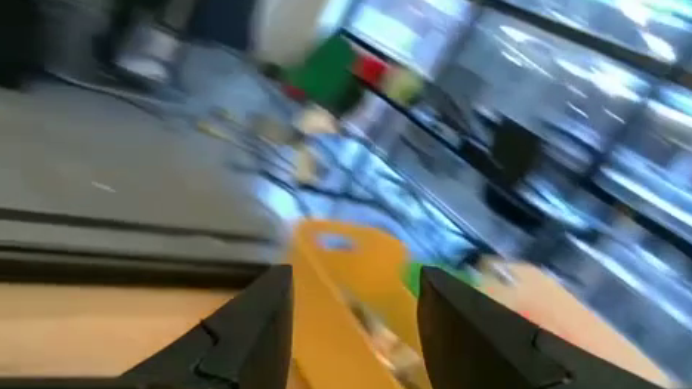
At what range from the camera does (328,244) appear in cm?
43.6

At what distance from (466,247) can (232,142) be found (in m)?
1.75

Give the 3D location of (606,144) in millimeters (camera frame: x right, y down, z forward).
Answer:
(1737, -336, 3334)

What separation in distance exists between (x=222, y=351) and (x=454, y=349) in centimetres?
4.2

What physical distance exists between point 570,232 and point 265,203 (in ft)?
4.82

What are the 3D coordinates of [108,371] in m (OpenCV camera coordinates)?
(-0.142, 0.106, 0.273)

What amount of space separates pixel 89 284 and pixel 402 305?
0.27 meters

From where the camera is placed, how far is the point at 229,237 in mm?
2108

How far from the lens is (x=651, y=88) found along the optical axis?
3.22 meters

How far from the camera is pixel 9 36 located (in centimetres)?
213.8

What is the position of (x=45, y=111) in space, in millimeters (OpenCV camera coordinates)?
(-1453, -401, 2200)

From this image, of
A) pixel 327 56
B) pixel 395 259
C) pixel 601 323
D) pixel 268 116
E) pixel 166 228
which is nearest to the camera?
pixel 395 259

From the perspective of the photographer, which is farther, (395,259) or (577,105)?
(577,105)

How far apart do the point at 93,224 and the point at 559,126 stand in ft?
10.22

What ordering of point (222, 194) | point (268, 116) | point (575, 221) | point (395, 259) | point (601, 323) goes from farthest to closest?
point (268, 116) → point (222, 194) → point (575, 221) → point (601, 323) → point (395, 259)

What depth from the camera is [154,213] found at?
1946mm

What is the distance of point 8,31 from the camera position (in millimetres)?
2131

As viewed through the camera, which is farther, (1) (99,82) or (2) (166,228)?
(1) (99,82)

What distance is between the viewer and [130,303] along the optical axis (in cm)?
32.7

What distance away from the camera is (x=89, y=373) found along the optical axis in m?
0.27

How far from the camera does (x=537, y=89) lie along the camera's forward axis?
3.67 meters

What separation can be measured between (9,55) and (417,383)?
8.455 feet

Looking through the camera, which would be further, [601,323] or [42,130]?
[42,130]
